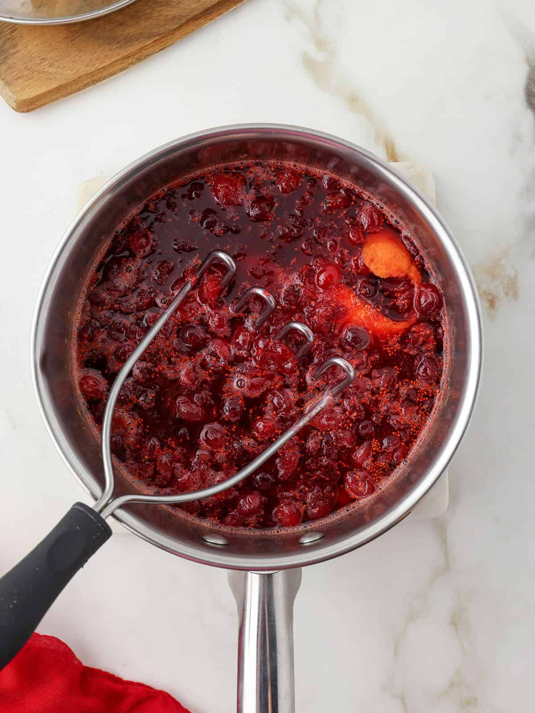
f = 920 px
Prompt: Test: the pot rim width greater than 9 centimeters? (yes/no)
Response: Yes

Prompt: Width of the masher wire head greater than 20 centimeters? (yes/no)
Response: No

